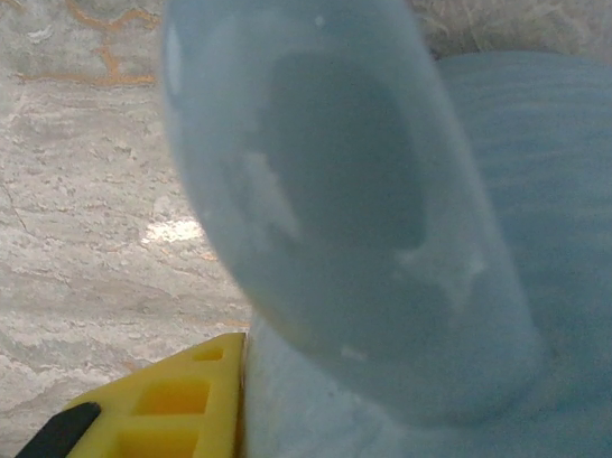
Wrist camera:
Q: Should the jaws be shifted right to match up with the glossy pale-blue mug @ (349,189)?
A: Yes
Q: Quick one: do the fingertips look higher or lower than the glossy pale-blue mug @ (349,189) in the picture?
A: Lower
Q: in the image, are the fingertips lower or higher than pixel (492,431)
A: Higher
